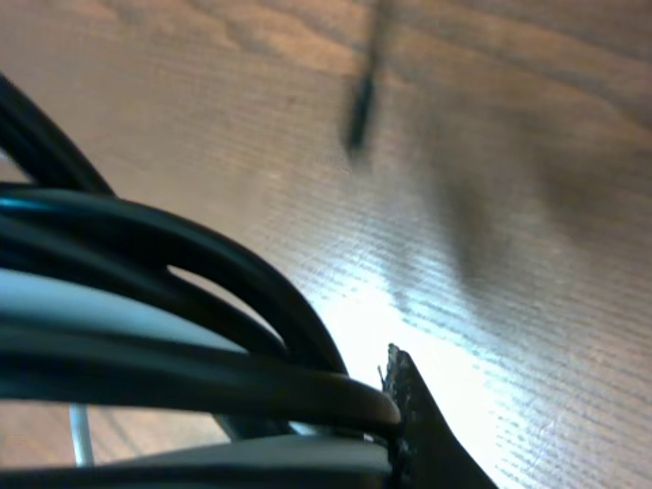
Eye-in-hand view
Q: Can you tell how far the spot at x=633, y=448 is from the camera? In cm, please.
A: About 15.3 centimetres.
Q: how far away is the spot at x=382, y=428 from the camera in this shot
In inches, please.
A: Approximately 2.7 inches.
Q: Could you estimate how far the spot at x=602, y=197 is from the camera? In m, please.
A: About 0.151 metres from the camera.
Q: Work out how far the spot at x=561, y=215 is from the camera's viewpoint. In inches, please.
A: Looks like 6.2 inches.
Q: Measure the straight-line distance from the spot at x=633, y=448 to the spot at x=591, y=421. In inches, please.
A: roughly 0.6 inches
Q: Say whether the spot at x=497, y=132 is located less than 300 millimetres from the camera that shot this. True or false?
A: true
